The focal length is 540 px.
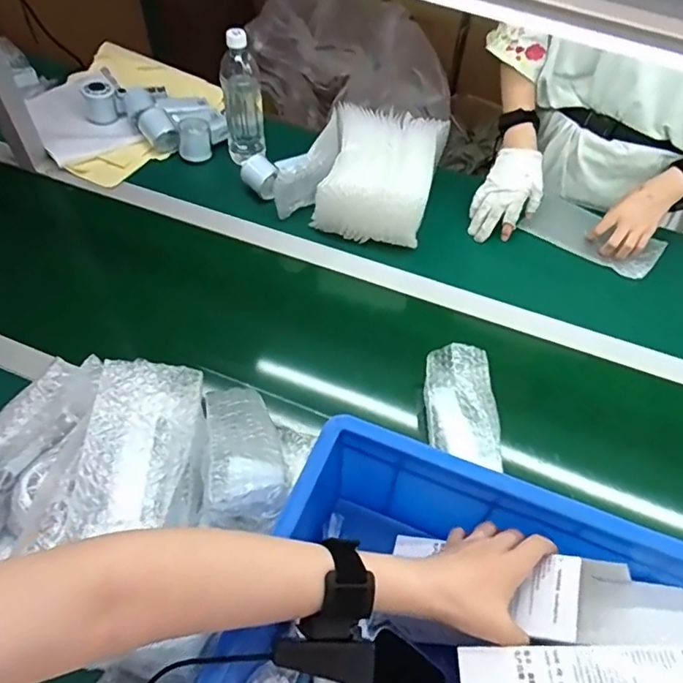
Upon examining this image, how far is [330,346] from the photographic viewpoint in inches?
41.40

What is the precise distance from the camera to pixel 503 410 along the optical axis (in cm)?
114.5

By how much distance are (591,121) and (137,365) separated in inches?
31.38

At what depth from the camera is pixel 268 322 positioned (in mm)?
1079

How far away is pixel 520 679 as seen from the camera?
36.4 centimetres

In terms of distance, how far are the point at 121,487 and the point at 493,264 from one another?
0.673 metres

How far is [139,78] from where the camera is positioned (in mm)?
1053

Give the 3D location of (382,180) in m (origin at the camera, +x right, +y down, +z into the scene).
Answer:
(0.059, -0.231, 0.778)

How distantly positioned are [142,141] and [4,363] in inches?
19.20

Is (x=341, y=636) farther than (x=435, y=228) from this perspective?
No

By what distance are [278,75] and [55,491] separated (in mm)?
1666

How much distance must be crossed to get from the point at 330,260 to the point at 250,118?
0.293 m

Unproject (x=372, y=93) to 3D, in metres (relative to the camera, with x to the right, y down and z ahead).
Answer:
(0.096, -0.769, 1.677)

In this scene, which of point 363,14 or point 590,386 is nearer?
point 590,386

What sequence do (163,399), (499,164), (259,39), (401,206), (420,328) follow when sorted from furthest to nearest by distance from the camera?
(259,39), (420,328), (499,164), (401,206), (163,399)

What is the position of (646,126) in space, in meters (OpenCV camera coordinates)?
(0.458, -0.324, 0.814)

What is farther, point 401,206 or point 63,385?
point 401,206

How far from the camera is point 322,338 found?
3.430 feet

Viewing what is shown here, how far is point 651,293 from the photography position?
0.846m

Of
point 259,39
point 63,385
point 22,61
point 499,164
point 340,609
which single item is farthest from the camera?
point 259,39

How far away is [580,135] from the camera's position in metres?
0.883

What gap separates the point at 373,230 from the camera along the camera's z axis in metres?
0.831

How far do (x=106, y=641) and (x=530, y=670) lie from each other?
0.273 meters
